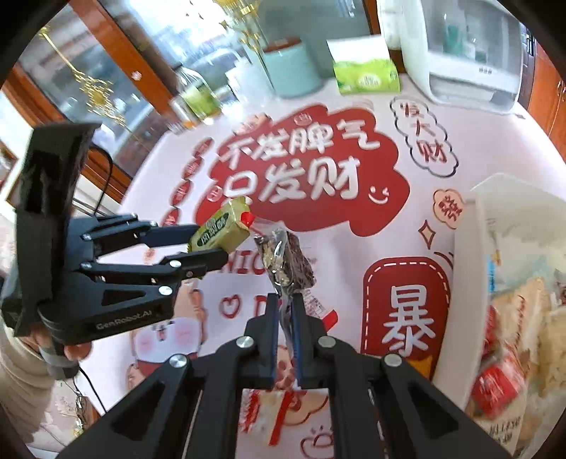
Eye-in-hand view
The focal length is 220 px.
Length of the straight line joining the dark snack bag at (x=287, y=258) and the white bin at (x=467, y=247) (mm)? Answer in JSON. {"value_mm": 154}
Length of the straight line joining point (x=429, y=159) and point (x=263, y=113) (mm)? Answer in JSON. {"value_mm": 347}
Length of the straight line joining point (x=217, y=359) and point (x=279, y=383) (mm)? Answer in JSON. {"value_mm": 151}
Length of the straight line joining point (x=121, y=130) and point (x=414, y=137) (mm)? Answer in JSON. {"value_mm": 1632}
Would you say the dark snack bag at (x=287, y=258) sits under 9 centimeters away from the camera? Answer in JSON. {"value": false}
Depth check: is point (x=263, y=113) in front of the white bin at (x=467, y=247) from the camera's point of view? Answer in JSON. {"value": false}
